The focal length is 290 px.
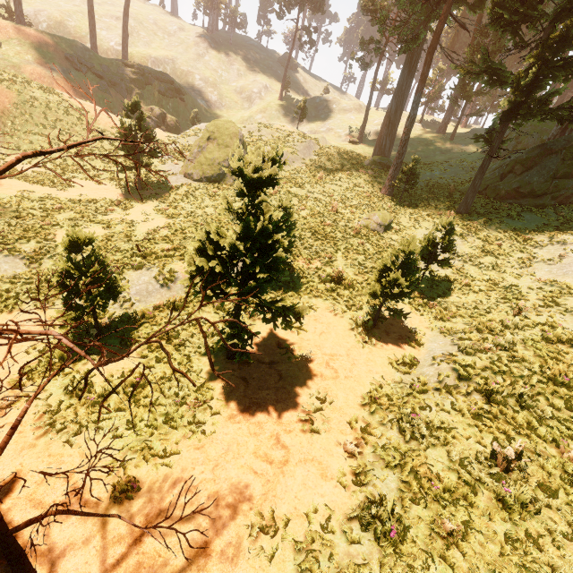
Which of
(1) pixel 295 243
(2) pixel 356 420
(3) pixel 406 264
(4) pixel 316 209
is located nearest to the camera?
(2) pixel 356 420

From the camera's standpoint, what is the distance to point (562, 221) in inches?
701

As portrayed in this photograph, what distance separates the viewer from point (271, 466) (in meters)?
6.32

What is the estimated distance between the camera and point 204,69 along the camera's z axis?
55625mm

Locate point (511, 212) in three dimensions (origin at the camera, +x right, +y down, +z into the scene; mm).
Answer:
(16198, -5313, 20609)

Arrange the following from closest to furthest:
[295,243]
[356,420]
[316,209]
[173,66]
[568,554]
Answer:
[568,554] → [356,420] → [295,243] → [316,209] → [173,66]

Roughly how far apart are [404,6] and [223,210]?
2598 centimetres

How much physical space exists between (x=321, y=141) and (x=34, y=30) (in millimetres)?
35694

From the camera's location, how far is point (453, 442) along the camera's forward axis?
6648mm

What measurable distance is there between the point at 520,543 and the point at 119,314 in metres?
12.0

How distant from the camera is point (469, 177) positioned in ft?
95.3

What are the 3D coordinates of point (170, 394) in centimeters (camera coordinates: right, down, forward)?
(-313, 291, 773)

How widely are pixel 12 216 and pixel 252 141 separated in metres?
21.1

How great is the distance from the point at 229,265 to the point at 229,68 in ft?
230

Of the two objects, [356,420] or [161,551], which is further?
[356,420]

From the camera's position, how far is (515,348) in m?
9.16

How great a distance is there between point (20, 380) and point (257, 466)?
6.32m

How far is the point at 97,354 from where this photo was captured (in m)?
8.81

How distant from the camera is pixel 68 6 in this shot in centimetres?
5262

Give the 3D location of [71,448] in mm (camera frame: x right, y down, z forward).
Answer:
(-4656, 3514, 6195)

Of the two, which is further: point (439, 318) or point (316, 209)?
point (316, 209)

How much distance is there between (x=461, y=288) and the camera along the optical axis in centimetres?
1402

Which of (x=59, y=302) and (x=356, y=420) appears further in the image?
(x=59, y=302)
